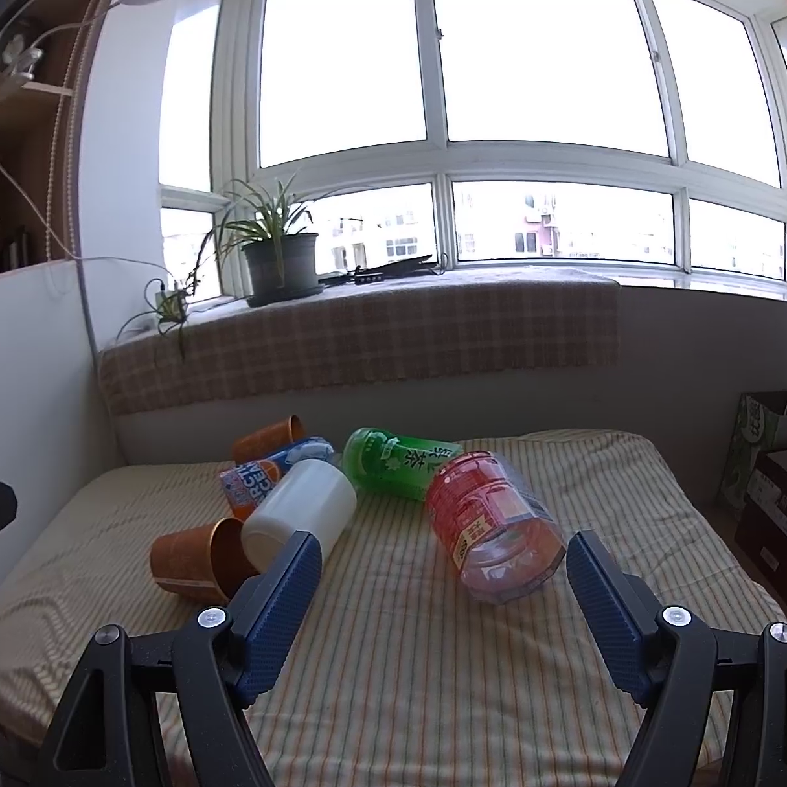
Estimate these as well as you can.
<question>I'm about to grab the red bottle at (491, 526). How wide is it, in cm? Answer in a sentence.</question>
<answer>A grasp on the red bottle at (491, 526) requires a jaw opening of about 6.9 centimetres.</answer>
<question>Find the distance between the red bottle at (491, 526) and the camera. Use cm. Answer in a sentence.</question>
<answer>Seen from the camera, the red bottle at (491, 526) lies at a depth of 24.3 centimetres.</answer>
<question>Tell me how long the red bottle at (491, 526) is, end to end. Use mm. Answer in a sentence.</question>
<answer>The maximum extent of the red bottle at (491, 526) is roughly 117 millimetres.</answer>
